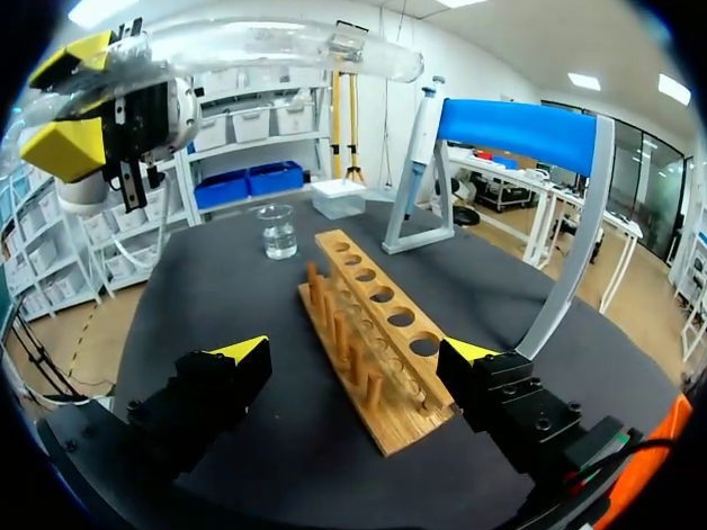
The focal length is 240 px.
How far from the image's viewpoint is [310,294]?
0.926ft

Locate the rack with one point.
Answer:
[373,333]

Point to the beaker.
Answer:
[277, 232]

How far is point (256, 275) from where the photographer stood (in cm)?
37.1

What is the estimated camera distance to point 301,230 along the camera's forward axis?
51.3cm

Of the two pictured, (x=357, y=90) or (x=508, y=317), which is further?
(x=357, y=90)

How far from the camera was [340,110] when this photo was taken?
1.980 m

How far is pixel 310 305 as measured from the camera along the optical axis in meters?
0.290

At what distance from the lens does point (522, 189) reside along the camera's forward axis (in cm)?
271.0

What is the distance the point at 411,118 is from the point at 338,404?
292.5cm

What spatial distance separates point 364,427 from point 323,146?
232.1cm

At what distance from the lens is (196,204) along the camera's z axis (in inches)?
57.14

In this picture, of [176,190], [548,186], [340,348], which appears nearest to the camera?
[340,348]

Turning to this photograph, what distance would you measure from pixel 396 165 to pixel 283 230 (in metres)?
2.547

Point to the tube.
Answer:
[271, 45]

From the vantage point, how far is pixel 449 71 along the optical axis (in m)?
2.193

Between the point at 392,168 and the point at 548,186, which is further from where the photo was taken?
the point at 392,168

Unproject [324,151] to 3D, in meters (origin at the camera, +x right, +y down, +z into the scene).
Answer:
(-0.281, -1.099, 2.106)

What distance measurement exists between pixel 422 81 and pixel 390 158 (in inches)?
44.91

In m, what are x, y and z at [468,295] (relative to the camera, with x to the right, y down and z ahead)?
(0.164, 0.044, 0.309)
